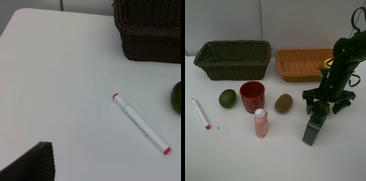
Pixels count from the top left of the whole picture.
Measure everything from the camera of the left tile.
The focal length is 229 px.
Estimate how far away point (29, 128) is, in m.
0.423
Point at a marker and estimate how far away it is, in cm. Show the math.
Position in the image: (140, 123)
Edges: (113, 94), (168, 153)
Apparent span = √((168 - 113)² + (153 - 94)²) = 81 px
True span ≈ 16.0 cm
Distance = focal length × true span / apparent span = 229 × 16.0 / 81 = 45.2 cm
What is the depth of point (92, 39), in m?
0.603
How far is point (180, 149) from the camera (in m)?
0.432
